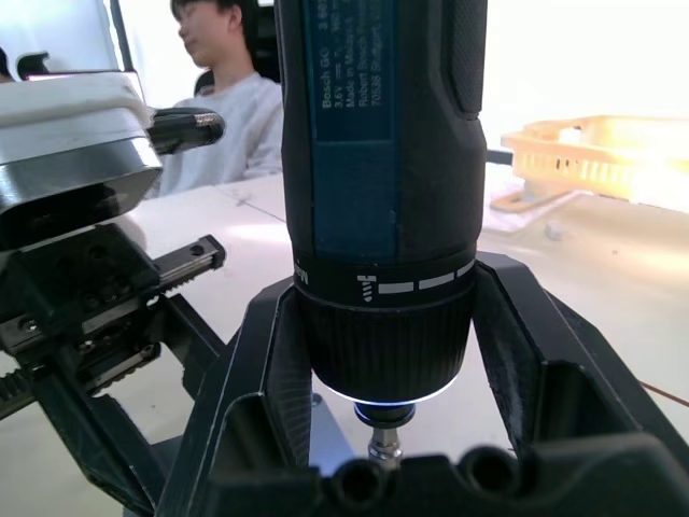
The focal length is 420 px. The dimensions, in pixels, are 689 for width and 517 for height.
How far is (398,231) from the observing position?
0.068 metres

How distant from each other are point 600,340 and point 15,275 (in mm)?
142

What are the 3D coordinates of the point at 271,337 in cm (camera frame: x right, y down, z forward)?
(-1.2, 1.3, 7.0)

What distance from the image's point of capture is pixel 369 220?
0.225ft

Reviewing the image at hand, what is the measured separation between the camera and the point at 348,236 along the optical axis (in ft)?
0.231

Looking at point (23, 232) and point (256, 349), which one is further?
point (23, 232)

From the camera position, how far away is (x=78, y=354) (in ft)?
0.403

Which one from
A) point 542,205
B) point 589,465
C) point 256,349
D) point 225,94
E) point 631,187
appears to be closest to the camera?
point 589,465

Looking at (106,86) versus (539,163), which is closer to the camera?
(106,86)

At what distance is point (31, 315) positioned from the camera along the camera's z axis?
0.117m

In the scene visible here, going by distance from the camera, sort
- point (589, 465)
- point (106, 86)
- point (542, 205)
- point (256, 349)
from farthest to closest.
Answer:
point (542, 205) > point (106, 86) > point (256, 349) > point (589, 465)

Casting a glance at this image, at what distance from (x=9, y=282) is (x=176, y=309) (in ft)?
0.160

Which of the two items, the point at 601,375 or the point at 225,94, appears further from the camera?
the point at 225,94

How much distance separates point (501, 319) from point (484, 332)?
0.039ft

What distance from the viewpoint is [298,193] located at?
0.073 meters

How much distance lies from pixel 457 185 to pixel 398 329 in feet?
0.089

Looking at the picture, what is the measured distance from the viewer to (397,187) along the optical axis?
0.066m

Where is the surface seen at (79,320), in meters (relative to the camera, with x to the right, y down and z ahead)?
(-0.077, 0.018, 0.118)

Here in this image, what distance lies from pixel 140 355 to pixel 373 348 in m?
0.106

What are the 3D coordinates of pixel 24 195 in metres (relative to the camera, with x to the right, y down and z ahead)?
(-0.068, -0.013, 0.087)

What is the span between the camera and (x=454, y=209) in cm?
7.0

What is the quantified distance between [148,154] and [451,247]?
7.5 cm

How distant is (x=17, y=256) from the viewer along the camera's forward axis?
0.376 ft
